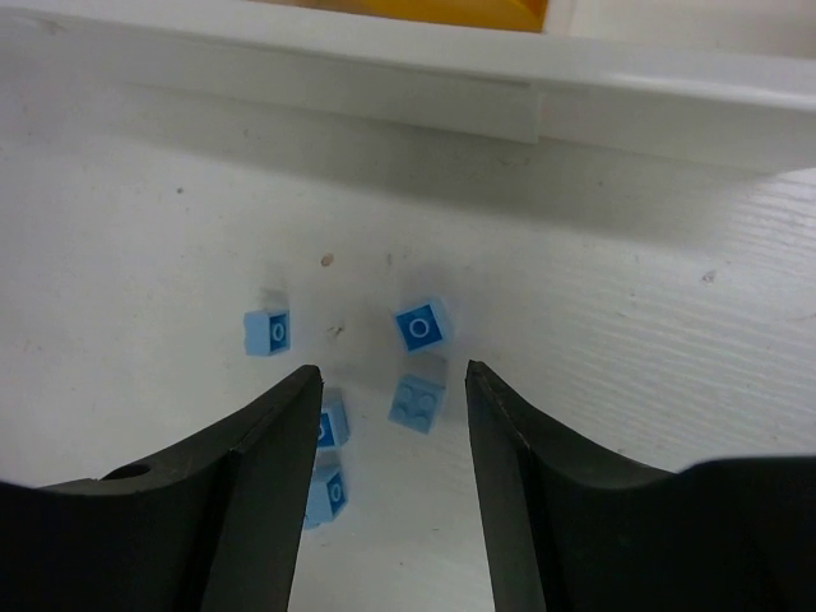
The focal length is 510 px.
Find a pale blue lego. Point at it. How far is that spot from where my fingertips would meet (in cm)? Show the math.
Where the fingertips would meet: at (392, 374), depth ≈ 14.9 cm
Pale blue lego: at (417, 398), depth ≈ 17.8 cm
Forward = object depth - fingertip depth = 17.8 - 14.9 = 2.9 cm
Right of the fingertips ≈ 0.8 cm
Down from the fingertips ≈ 1.2 cm
Total distance = sqrt(forward^2 + right^2 + down^2) = sqrt(2.9^2 + 0.8^2 + 1.2^2) = 3.2 cm
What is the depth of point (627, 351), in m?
0.166
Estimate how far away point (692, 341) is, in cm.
16.0
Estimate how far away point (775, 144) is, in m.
0.101
